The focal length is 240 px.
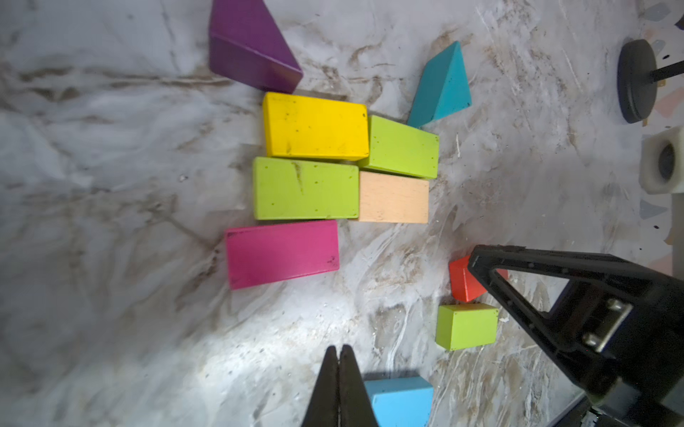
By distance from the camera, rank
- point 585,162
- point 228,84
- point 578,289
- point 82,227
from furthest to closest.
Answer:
point 585,162 > point 578,289 > point 228,84 > point 82,227

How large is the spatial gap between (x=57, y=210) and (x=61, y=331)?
1.86 inches

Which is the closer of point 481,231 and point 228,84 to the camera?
point 228,84

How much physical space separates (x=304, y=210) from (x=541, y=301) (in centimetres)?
31.1

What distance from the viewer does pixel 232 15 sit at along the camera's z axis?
3.88 inches

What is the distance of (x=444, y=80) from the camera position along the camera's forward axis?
15.8 cm

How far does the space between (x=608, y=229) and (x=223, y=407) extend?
1.746 feet

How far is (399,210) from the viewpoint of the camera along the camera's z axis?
161mm

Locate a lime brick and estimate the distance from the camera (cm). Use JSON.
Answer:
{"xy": [305, 189], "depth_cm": 13.1}

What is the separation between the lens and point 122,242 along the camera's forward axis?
10.8cm

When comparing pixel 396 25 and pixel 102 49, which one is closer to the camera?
pixel 102 49

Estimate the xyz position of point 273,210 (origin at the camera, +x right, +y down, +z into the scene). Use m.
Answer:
(-0.033, -0.005, 0.124)

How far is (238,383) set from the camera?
13.2 cm

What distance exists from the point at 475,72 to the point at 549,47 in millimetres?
139

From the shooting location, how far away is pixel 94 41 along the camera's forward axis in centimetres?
10.2

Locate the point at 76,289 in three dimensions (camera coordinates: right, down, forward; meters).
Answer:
(-0.111, 0.027, 0.102)

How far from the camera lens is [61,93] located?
0.321 feet

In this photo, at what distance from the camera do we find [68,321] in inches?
3.97
